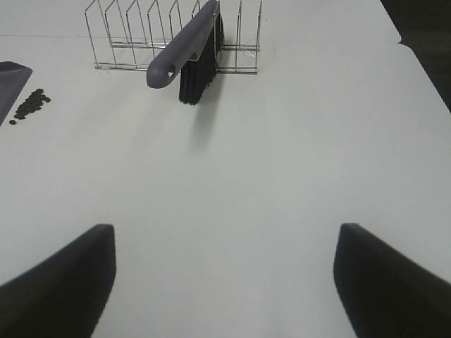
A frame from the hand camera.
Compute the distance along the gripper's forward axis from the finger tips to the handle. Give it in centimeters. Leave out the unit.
39.1
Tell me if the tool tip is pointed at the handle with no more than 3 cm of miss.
No
